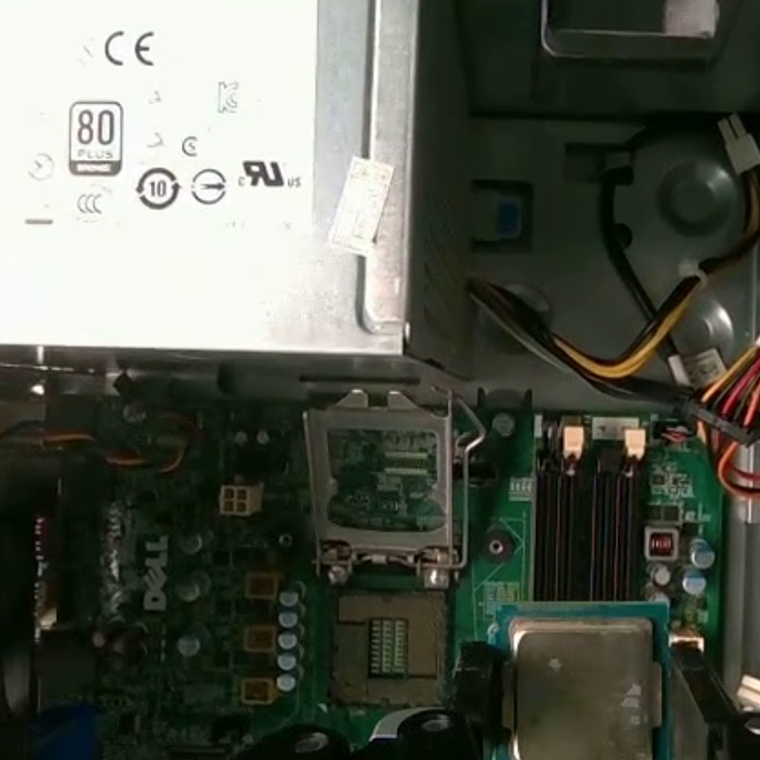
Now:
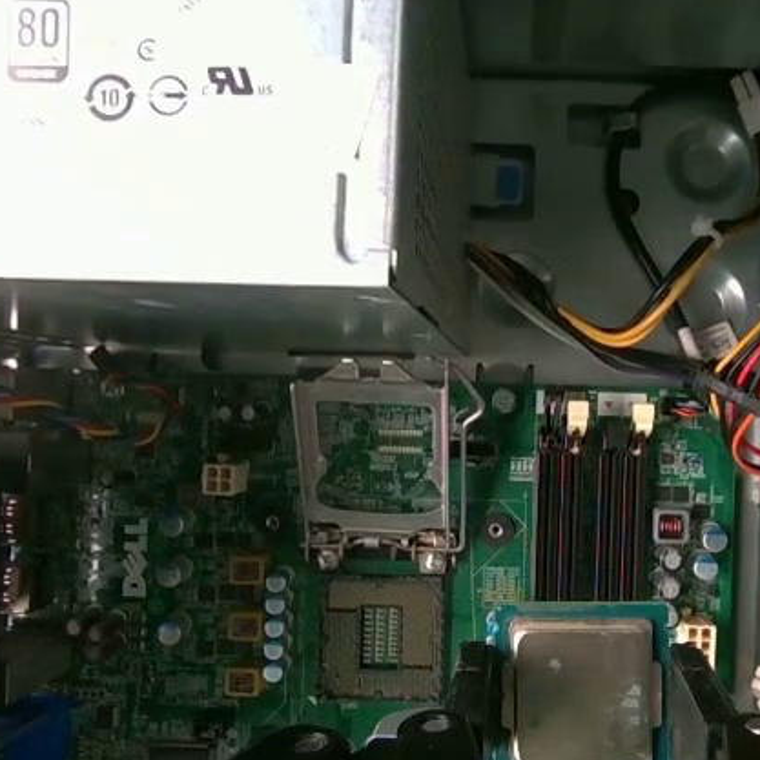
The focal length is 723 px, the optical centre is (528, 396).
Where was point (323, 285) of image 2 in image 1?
[342, 352]
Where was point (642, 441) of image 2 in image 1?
[634, 464]
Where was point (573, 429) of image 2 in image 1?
[569, 453]
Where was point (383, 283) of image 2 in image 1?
[397, 351]
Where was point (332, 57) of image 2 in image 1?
[352, 153]
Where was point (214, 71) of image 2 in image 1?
[249, 165]
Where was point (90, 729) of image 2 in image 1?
[113, 735]
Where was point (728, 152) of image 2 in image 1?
[716, 187]
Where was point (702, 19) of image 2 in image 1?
[689, 71]
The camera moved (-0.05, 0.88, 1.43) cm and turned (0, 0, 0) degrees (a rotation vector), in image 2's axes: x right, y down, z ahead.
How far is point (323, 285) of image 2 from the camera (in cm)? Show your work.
In image 1: (342, 352)
Lens distortion: small
Without the rotation = (342, 352) rotated by (0, 0, 0) degrees = (342, 352)
Parallax in y = 352 - 285 = 67 px
Pixels from centre = 352 - 396 = -44 px
Depth = (focal length * move down - pixels from centre * move ahead) / parallax = (723 * 0.88 - (-44) * 1.43) / 67 = (636.24 - (-62.92)) / 67 = 699.16 / 67 = 10.4 cm
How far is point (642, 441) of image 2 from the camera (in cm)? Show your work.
In image 1: (634, 464)
Lens distortion: small
Without the rotation = (634, 464) rotated by (0, 0, 0) degrees = (634, 464)
Parallax in y = 464 - 441 = 23 px
Pixels from centre = 464 - 396 = 68 px
Depth = (focal length * move down - pixels from centre * move ahead) / parallax = (723 * 0.88 - 68 * 1.43) / 23 = (636.24 - 97.24) / 23 = 539 / 23 = 23.4 cm
